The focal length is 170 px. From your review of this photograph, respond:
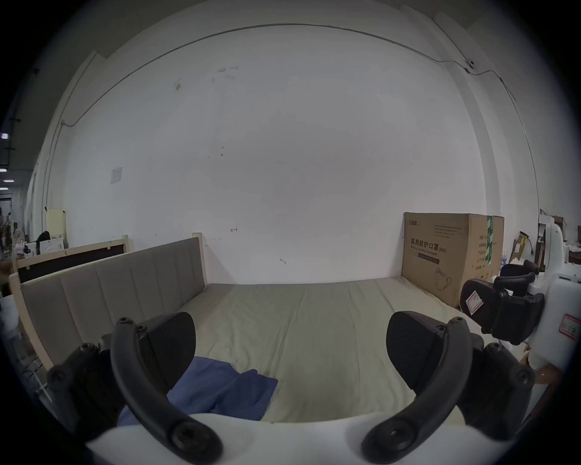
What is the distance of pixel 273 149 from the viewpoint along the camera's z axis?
108.3cm

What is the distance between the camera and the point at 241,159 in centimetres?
109.2

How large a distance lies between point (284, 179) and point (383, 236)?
0.812 metres

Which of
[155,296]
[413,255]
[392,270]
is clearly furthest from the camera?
[392,270]

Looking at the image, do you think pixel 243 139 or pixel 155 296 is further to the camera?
pixel 243 139

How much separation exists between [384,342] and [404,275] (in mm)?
826

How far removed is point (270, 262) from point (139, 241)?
1.224 m

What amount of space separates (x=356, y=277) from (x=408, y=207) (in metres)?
0.669

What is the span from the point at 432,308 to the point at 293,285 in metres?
0.867

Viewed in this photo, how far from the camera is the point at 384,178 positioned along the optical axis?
1090mm

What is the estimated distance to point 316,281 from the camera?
3.836 feet

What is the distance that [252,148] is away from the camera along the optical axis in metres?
1.083

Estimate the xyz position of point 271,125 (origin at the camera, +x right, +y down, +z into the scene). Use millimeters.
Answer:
(-133, -767, 1063)

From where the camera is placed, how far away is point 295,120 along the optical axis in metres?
1.057

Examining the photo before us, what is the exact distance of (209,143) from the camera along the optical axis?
1.079m

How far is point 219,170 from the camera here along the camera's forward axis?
1101mm

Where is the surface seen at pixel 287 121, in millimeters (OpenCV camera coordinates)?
(-20, -791, 1058)

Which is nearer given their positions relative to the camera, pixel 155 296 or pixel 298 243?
pixel 155 296

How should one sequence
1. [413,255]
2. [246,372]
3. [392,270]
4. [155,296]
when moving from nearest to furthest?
[246,372], [155,296], [413,255], [392,270]

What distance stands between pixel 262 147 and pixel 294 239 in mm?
673

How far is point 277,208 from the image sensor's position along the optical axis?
3.690 ft

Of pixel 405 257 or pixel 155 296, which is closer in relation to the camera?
pixel 155 296

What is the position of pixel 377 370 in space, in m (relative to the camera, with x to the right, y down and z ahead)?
(0.263, 0.417, 0.371)
